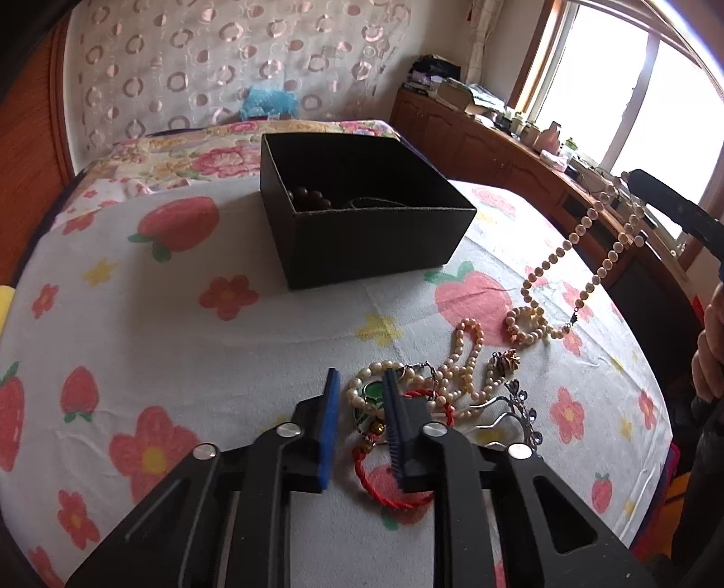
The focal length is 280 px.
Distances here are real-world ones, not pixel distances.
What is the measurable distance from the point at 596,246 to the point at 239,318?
1.334 m

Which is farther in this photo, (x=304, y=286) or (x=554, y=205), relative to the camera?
(x=554, y=205)

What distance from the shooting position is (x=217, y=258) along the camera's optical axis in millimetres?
168

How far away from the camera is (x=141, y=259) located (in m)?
0.152

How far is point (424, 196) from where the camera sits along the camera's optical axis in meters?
0.213

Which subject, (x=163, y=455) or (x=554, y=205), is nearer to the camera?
(x=163, y=455)

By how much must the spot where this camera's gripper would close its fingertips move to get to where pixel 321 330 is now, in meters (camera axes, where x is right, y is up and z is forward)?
(-0.022, 0.022, 0.023)

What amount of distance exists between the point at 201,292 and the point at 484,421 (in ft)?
0.604

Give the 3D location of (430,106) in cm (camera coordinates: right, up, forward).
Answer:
(46.2, 136.1, 147.9)

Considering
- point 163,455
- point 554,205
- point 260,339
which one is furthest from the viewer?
point 554,205

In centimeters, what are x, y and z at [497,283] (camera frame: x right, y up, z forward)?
(11.6, 2.0, 21.8)

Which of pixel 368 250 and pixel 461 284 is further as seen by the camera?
pixel 461 284

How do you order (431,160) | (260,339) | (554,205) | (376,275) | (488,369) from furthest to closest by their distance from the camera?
(431,160) > (554,205) > (376,275) > (488,369) > (260,339)

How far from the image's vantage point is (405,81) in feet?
5.277

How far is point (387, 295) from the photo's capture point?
0.180m

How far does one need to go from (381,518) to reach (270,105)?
2.015m

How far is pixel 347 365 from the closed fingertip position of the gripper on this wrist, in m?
0.016

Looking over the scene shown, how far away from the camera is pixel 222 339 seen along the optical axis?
13.5 cm

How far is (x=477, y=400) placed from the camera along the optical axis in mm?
145

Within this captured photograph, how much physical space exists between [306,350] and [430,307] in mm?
87

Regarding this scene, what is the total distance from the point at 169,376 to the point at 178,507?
9.0 centimetres

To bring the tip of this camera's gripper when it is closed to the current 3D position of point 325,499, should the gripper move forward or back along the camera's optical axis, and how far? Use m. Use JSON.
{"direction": "back", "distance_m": 0.030}

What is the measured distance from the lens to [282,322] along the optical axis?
0.494 ft

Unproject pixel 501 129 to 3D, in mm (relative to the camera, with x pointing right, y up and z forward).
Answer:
(863, 1101, 1297)

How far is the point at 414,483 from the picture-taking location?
63 millimetres

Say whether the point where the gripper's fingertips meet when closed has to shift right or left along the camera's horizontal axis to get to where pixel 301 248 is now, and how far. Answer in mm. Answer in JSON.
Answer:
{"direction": "left", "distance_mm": 31}

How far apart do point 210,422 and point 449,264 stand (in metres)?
0.198
